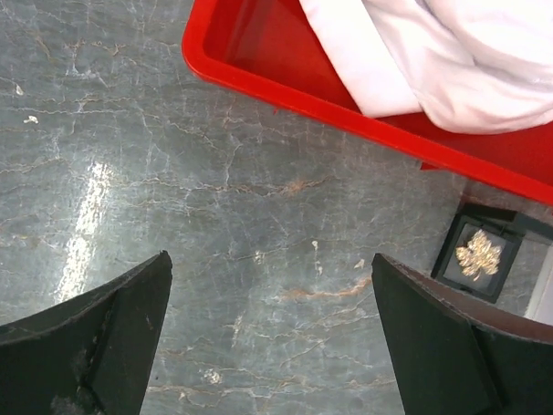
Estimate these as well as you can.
[request] Depth to the brooch @ x=478, y=254, please.
[reply] 33.7 centimeters
[request] What is the distance between the camera and the surface at x=214, y=148?
[reply] 31.7 centimeters
[request] Depth comparison between the red bin @ x=286, y=88 and the little black box @ x=448, y=254: which is farther?
[reply] the little black box
[request] The white shirt @ x=460, y=57 is how far from the camera?
[reply] 29.2 centimeters
[request] Along the viewing direction, how far away is the surface at x=497, y=389?
[reply] 6.6 centimeters
[request] Which of the two, the surface at x=476, y=189 or the surface at x=550, y=10, is further from the camera?
[reply] the surface at x=476, y=189
[request] Where along the depth axis is the surface at x=401, y=159, counting from the camera?
[reply] 33.6 centimeters
